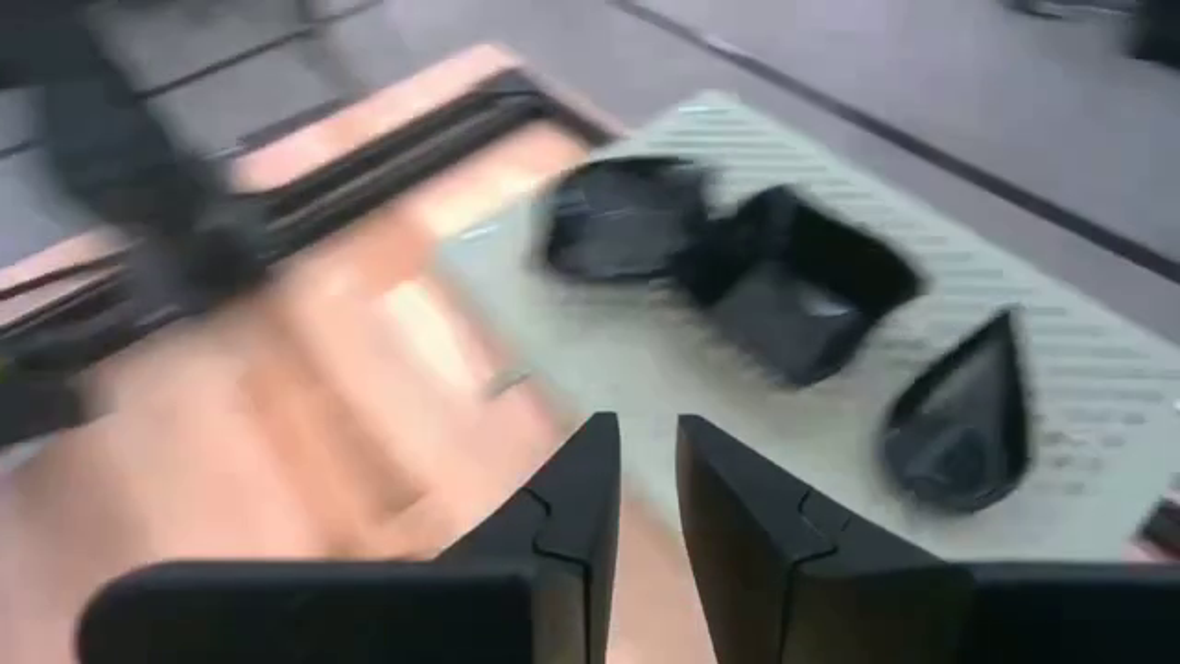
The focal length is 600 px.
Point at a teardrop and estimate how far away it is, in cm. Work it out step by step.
Pixel: (959, 428)
Edge pixels: (899, 486), (1024, 386)
Size in the image = sqrt((1024 - 899)^2 + (486 - 386)^2) = 160 px
True size ≈ 6.2 cm
Depth = focal length * true size / size in the image = 600 * 6.2 / 160 = 23.2 cm
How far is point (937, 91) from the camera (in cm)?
200.4
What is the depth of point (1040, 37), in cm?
213.6
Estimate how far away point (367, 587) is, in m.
0.035
